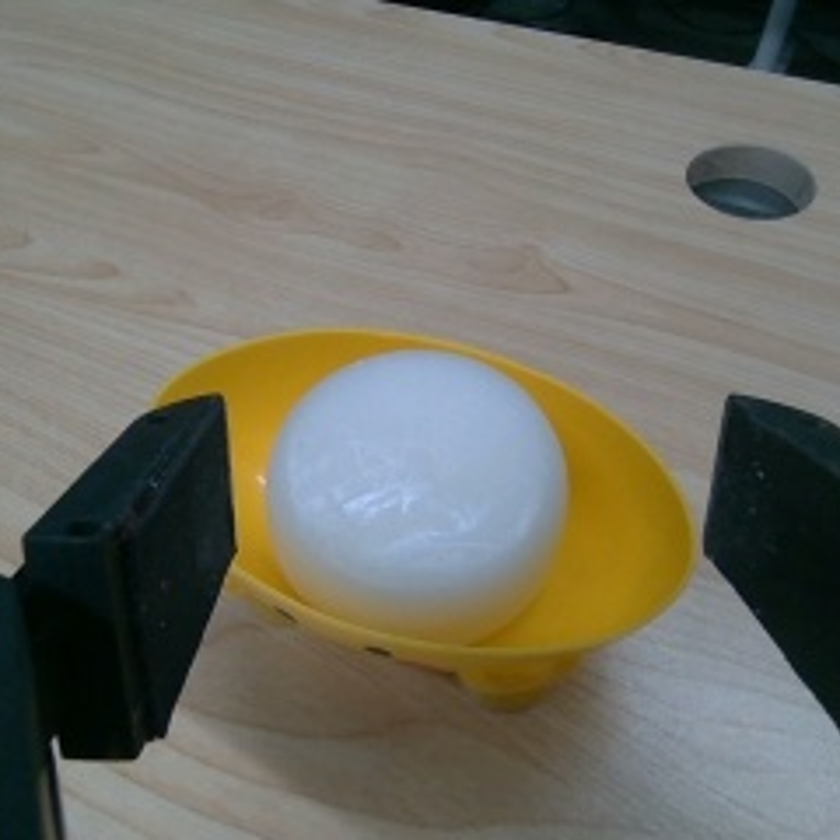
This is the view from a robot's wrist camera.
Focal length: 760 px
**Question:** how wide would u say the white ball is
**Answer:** About 63 mm.

